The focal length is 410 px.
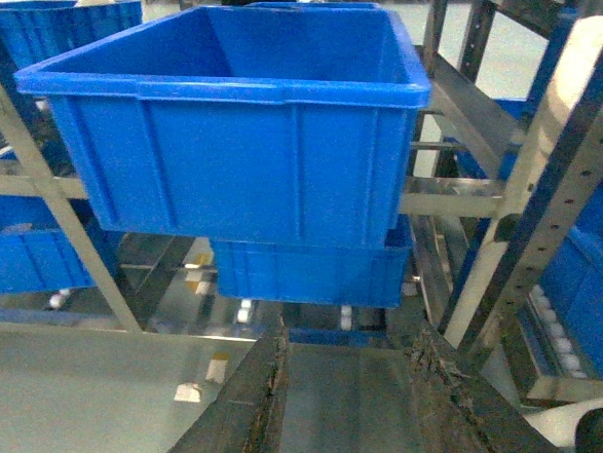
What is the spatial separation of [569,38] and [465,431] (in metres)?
0.475

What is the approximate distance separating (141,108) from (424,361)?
1.116 ft

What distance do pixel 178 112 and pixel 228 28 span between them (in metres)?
0.500

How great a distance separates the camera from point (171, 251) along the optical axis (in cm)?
104.7

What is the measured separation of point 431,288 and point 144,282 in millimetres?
657

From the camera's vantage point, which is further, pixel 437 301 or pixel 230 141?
pixel 437 301

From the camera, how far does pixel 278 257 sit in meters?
0.866

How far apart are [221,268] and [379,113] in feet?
2.091

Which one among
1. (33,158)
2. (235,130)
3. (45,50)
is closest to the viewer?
(235,130)

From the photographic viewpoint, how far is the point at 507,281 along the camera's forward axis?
0.728m

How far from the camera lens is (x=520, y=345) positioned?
0.776 m

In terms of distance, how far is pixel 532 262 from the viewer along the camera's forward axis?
26.99 inches

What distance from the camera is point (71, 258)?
0.932 m

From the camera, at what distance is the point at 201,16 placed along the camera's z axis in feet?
2.454

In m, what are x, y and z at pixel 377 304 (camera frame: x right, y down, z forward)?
(0.168, 0.173, 0.902)

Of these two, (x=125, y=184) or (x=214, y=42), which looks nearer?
(x=125, y=184)

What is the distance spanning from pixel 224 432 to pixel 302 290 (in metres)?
0.857

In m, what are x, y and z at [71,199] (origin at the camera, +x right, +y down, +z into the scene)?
(-0.349, -0.040, 0.637)

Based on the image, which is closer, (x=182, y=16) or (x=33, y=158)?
(x=33, y=158)

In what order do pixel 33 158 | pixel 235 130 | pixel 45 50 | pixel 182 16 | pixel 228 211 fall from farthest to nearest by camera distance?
pixel 45 50
pixel 182 16
pixel 33 158
pixel 228 211
pixel 235 130

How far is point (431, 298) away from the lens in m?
0.946

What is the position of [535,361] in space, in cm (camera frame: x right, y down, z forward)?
(42.7, 24.6, 73.3)

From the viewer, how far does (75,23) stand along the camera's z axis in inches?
35.61
